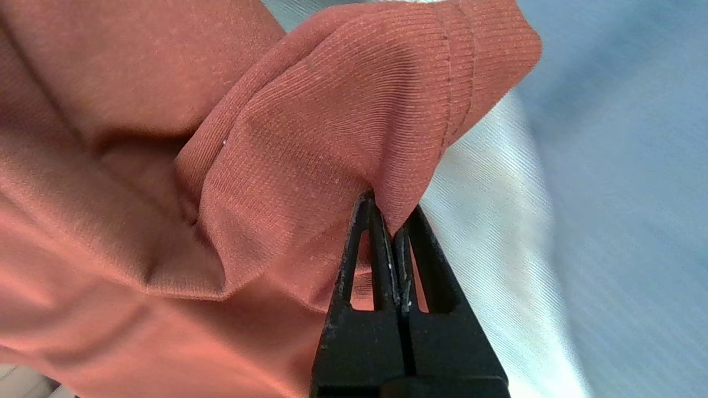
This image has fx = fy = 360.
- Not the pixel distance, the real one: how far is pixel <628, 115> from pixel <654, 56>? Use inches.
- 1 inch
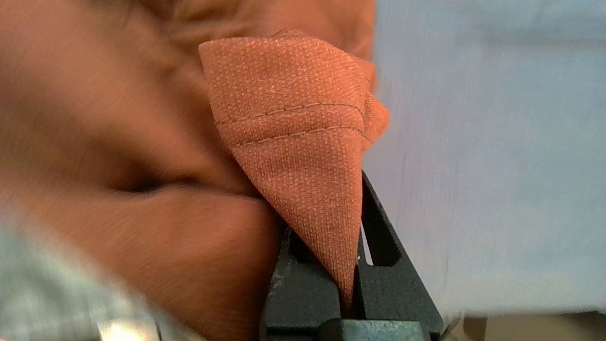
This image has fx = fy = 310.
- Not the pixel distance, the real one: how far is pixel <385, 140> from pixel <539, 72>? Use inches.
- 7 inches
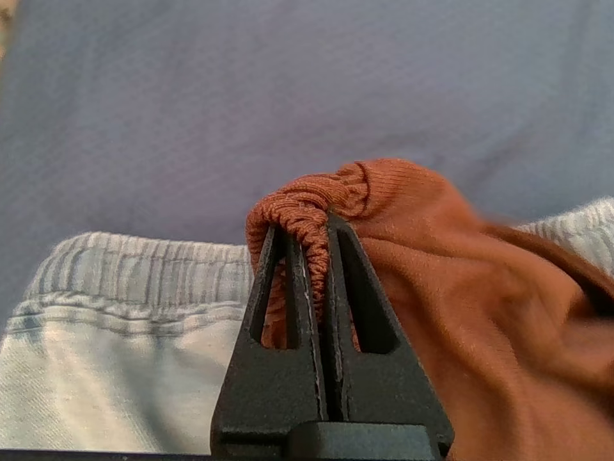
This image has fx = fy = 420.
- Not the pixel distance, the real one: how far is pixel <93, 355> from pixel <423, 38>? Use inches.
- 10 inches
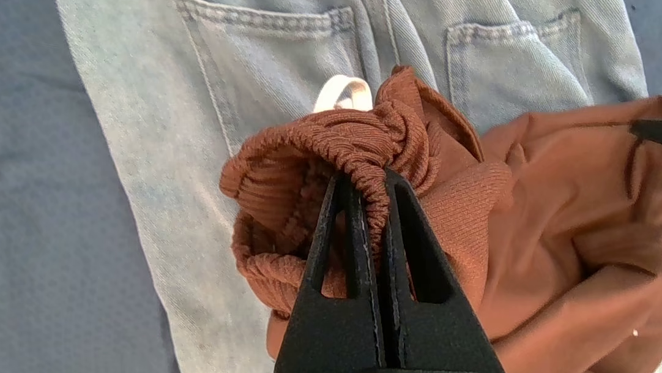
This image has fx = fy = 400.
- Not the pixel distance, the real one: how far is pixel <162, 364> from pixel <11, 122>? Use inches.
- 8 inches
